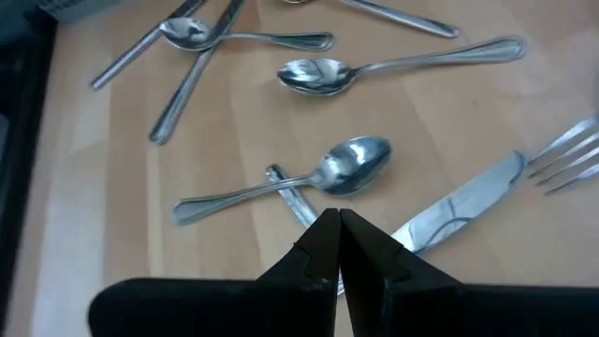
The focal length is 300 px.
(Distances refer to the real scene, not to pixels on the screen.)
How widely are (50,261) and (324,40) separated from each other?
0.319 meters

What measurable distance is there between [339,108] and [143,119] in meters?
0.201

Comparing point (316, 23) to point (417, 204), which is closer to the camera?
point (417, 204)

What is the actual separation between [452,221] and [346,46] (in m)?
0.169

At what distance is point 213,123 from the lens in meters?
0.276

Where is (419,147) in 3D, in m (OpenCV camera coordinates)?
(0.082, -0.017, 0.211)

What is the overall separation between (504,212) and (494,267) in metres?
0.034

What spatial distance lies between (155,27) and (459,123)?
0.344 m

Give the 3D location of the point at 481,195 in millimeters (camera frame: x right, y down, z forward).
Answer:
(111, 15, 187)

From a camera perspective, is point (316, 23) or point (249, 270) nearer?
point (249, 270)

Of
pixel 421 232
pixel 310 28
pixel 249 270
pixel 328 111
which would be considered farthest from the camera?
pixel 310 28

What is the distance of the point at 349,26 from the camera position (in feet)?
0.890

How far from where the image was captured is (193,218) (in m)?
0.244

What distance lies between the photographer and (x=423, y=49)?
0.240 metres

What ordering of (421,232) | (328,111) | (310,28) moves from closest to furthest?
(421,232) → (328,111) → (310,28)

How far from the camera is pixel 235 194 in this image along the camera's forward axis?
0.239 m

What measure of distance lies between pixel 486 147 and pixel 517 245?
0.064 metres

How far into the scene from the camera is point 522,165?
7.33 inches

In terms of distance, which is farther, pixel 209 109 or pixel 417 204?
pixel 209 109

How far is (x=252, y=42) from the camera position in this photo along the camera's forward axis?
11.86 inches

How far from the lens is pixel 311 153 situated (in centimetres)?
23.5

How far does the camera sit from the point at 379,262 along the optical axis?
0.066 m

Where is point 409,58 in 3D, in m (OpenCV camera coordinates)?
(0.084, -0.089, 0.237)
